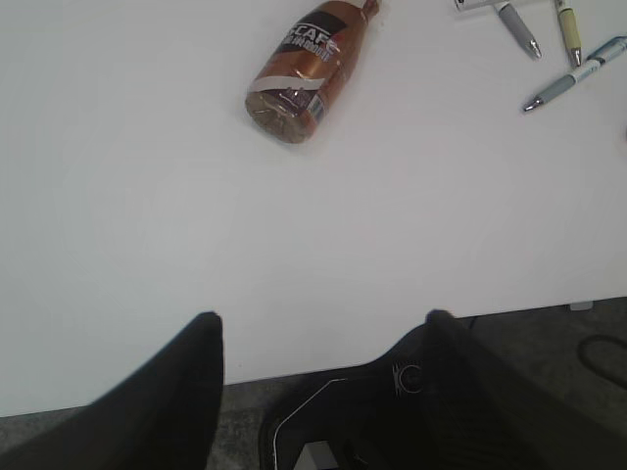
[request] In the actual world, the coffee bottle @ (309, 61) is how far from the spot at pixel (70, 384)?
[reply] about 27.8 cm
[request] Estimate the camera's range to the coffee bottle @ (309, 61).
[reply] about 34.4 cm
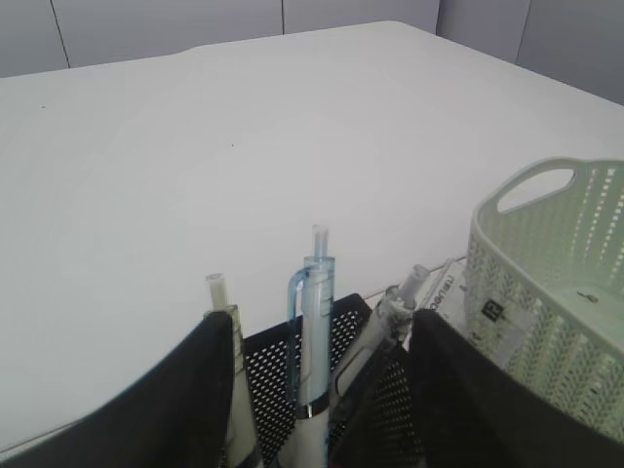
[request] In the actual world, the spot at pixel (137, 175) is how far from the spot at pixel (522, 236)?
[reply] about 33.5 cm
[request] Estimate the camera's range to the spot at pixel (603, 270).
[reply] about 32.7 cm
